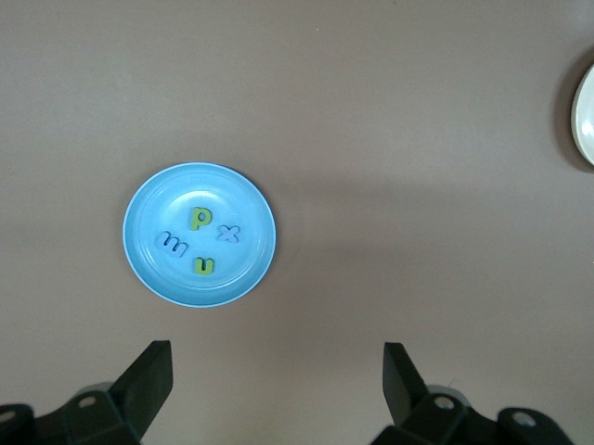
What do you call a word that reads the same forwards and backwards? A word that reads the same in both directions is called a palindrome.
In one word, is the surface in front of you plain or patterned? Plain
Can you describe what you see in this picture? A blue plate holding four letter-shaped pieces sits on a plain greyish-beige surface, with part of a white round object at the right edge and dark gripper fingers at the bottom.
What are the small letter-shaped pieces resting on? A blue plate
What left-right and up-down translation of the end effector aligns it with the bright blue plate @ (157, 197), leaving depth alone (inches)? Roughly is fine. left by 7 inches / up by 3 inches
